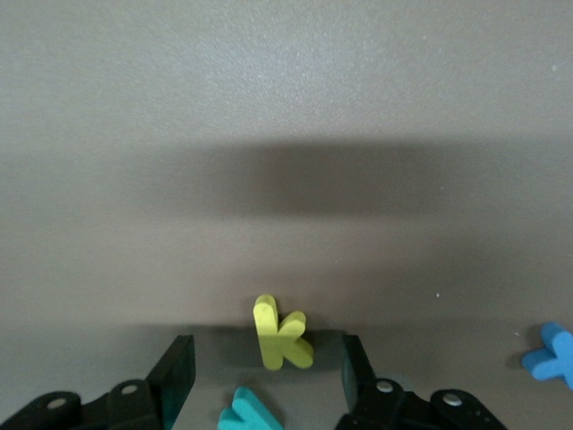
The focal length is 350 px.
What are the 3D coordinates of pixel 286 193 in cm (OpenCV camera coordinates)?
(-0.1, -1.0, 13.8)

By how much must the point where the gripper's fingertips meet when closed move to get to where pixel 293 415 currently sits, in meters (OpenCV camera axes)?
(0.012, 0.033, 0.003)

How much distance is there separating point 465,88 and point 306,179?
65mm

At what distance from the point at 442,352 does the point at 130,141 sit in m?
0.159

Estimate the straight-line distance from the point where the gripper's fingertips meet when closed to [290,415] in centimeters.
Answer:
3.5

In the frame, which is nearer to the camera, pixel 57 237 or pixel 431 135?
pixel 431 135

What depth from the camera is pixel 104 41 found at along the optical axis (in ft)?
0.415

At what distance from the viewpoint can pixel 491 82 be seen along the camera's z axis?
12.2 centimetres

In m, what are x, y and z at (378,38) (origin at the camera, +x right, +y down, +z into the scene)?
(0.031, -0.063, 0.120)

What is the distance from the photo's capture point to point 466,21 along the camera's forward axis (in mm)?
117

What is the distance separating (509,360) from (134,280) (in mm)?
169

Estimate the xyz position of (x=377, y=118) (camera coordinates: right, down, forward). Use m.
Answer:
(0.032, -0.037, 0.127)

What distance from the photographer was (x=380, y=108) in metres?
0.126

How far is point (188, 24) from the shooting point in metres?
0.123

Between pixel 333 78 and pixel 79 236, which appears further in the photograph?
pixel 79 236

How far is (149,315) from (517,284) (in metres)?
0.159

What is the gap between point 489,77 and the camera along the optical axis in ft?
0.398

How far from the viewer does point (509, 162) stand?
129mm

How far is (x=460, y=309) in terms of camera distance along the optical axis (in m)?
0.146

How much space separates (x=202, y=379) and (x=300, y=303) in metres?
0.063

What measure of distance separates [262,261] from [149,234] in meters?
0.049

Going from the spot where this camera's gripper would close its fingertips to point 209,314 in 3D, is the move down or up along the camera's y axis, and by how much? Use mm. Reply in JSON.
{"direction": "up", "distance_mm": 19}

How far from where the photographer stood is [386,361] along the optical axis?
15.5cm

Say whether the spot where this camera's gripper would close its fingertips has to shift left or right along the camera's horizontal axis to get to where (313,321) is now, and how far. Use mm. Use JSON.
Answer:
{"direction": "right", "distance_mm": 21}
